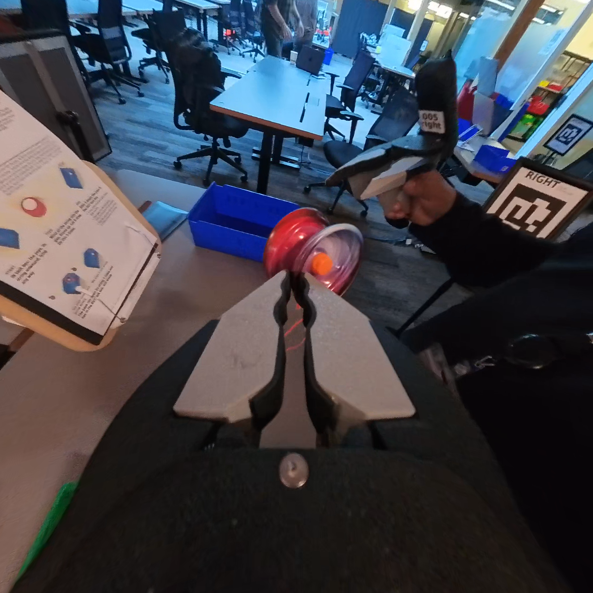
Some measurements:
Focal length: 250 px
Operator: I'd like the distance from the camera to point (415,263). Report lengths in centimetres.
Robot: 226.5
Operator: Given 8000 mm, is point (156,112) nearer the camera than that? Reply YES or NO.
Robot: YES
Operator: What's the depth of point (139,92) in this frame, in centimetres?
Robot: 333.6
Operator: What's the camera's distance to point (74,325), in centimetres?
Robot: 42.1
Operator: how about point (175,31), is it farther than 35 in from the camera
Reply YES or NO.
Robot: YES
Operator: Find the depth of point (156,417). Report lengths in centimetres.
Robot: 6.3
